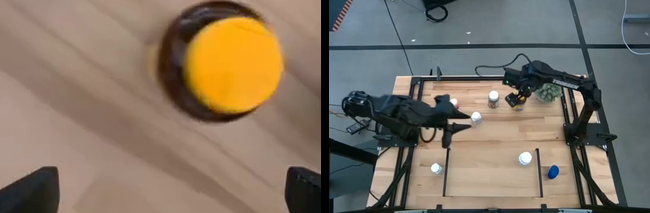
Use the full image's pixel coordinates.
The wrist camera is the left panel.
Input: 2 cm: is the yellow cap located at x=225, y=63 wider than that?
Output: Yes
